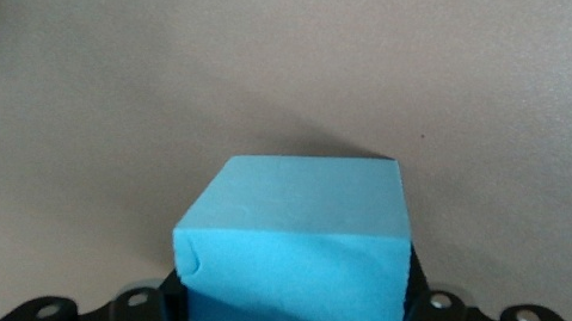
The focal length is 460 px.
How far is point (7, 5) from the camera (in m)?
0.174
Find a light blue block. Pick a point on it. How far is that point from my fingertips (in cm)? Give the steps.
Where the fingertips would meet: at (305, 270), depth ≈ 16.4 cm
Light blue block: at (291, 246), depth ≈ 11.5 cm
Ahead = object depth - fingertip depth = 11.5 - 16.4 = -4.9 cm
Right of the fingertips ≈ 0.0 cm
Down from the fingertips ≈ -2.5 cm
Total distance = √(ahead² + right² + down²) = √((-4.9)² + 0.0² + (-2.5)²) = 5.5 cm
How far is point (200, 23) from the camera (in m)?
0.169
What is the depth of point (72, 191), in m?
0.186
